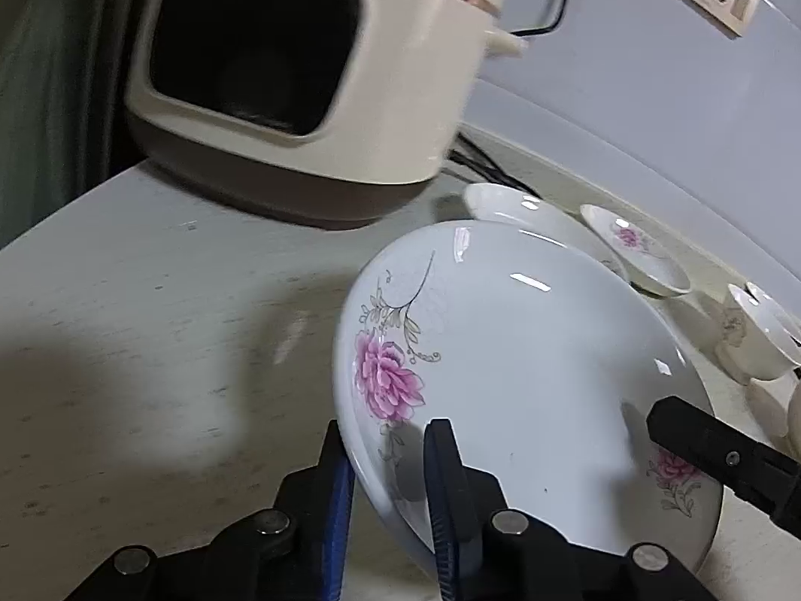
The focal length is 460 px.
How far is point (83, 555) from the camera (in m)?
0.097
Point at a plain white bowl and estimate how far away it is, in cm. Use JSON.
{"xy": [755, 345], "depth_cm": 29.6}
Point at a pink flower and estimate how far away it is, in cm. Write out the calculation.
Pixel: (387, 386)
Endpoints: (356, 338), (410, 417)
Size in the image = sqrt((410 - 356)**2 + (417 - 338)**2) = 96 px
Actual size ~ 2.8 cm
Depth = focal length * actual size / size in the image = 460 * 2.8 / 96 = 13.4 cm
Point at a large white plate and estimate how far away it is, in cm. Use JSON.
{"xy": [492, 328], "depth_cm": 16.6}
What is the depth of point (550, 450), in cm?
14.9
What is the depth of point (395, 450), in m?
0.119
